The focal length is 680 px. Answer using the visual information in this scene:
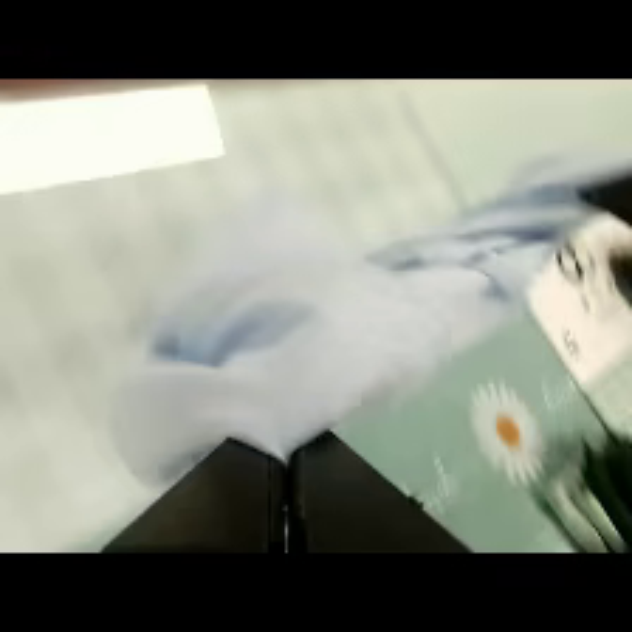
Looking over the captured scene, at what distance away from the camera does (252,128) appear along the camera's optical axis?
2.560 ft

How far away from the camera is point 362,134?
887 mm

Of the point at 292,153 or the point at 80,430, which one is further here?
the point at 292,153

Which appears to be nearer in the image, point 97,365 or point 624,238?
point 97,365

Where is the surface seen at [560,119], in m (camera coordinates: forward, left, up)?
(1.217, -0.477, 0.372)

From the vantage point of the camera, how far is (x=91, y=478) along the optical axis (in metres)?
0.55

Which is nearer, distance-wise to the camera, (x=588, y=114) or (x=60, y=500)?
(x=60, y=500)

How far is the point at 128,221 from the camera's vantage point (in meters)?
0.65

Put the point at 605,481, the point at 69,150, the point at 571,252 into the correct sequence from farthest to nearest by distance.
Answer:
the point at 571,252, the point at 605,481, the point at 69,150

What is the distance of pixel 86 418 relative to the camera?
0.57m

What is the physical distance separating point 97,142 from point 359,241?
320 millimetres

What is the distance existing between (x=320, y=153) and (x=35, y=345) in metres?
0.43

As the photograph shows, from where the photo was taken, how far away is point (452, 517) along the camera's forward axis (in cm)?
72.3

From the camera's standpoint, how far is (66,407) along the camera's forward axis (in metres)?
0.56

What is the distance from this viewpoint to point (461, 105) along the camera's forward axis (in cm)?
105.2

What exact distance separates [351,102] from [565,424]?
1.671 ft

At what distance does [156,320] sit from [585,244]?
0.78 meters

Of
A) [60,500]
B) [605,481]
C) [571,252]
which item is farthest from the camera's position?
[571,252]

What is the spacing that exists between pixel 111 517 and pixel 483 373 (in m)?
0.49

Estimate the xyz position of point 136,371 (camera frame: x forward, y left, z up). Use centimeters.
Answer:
(60.6, 14.1, -3.9)

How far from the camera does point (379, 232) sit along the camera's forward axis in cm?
83.6

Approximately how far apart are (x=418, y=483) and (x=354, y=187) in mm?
365

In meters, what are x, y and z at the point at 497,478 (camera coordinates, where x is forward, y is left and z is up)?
(0.781, -0.235, -0.175)
